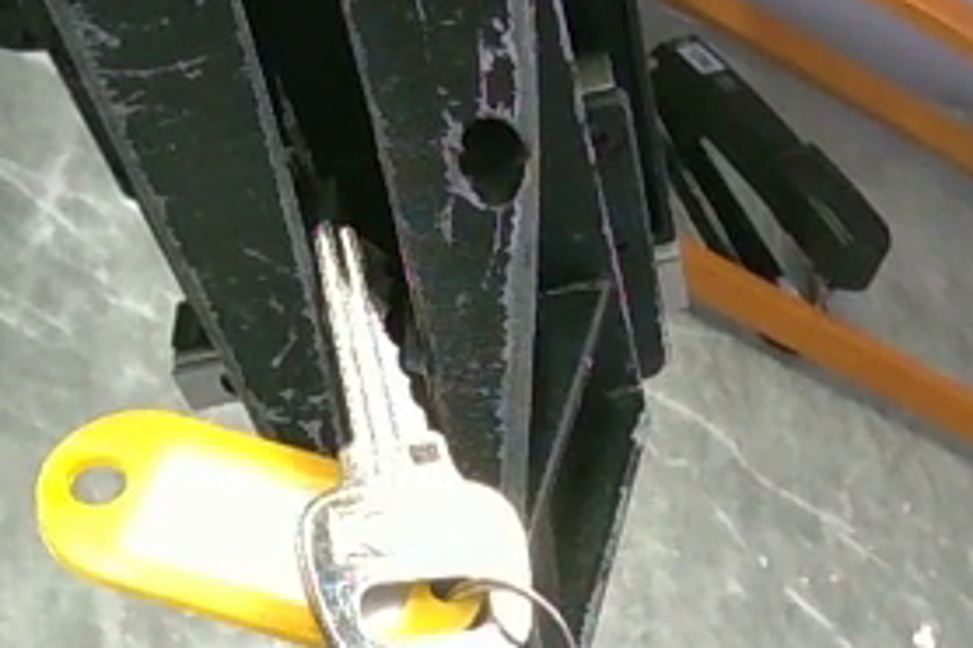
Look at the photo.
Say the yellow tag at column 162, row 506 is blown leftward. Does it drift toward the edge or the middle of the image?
The edge

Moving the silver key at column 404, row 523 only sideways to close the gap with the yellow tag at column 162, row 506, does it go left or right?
Left

